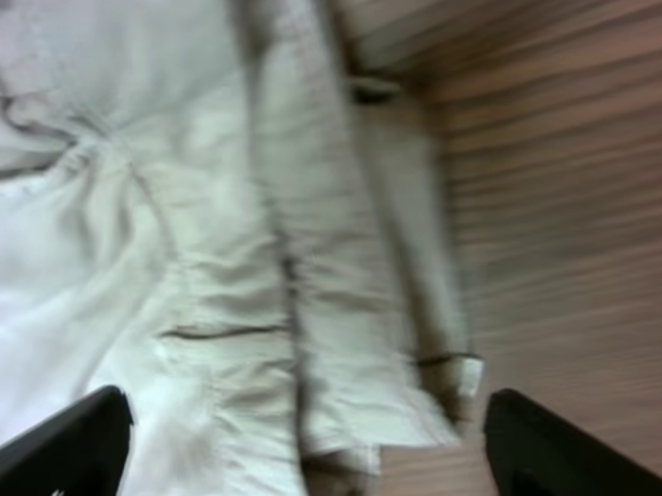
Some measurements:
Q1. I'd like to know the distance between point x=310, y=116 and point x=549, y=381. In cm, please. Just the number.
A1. 15.3

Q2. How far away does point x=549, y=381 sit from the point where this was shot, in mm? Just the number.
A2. 199

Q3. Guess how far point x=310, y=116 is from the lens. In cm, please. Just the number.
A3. 13.8

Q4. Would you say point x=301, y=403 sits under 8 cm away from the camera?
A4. no

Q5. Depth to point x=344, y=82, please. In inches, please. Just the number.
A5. 5.5

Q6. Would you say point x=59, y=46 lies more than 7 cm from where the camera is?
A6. yes

